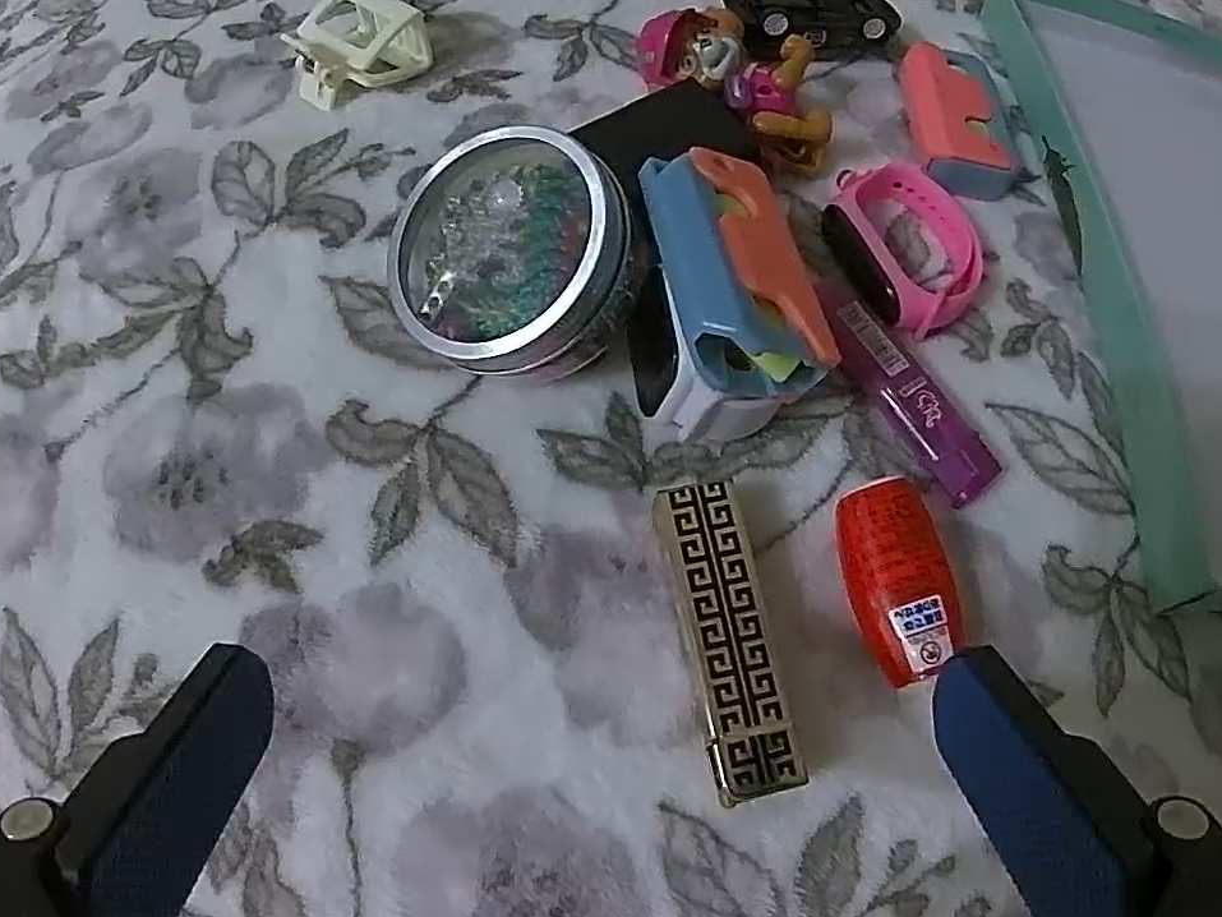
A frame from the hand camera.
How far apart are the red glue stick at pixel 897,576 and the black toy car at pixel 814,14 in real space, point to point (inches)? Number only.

8.7

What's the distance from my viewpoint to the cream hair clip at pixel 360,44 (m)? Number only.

0.270

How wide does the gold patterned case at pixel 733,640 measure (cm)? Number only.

2.0

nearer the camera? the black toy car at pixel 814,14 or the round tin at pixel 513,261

round tin

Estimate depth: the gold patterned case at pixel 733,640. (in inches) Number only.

7.1

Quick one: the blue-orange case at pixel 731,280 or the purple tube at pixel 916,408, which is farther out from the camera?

purple tube

